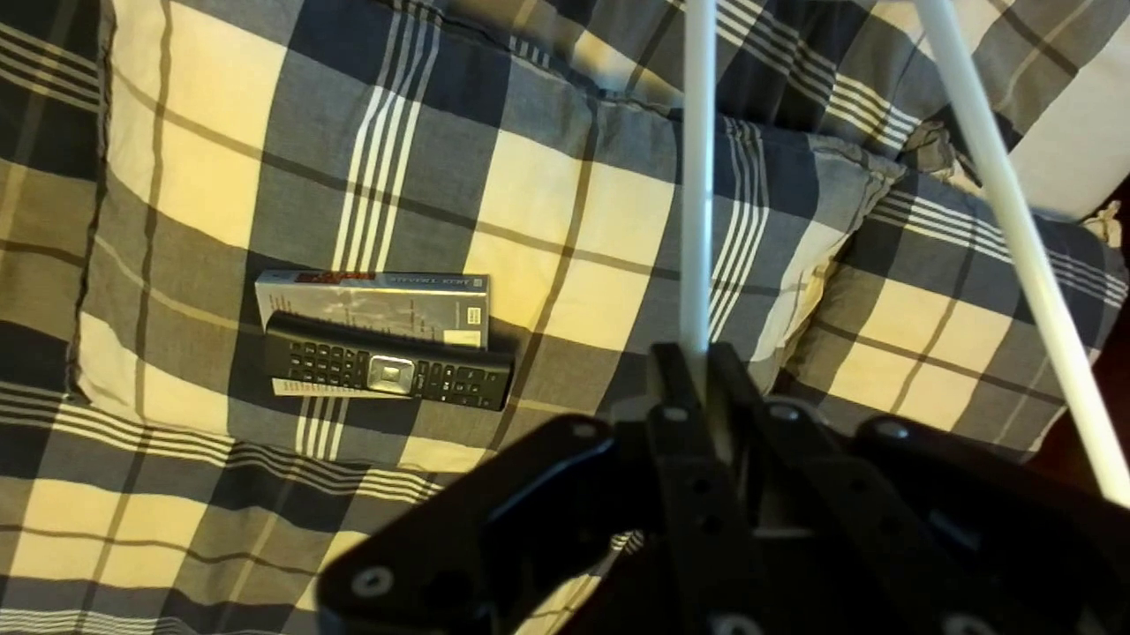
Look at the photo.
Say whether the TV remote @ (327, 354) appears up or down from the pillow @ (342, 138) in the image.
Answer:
down
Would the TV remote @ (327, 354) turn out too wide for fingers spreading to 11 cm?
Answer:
no
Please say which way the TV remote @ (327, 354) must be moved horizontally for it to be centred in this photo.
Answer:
right
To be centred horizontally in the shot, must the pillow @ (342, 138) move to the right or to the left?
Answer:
right
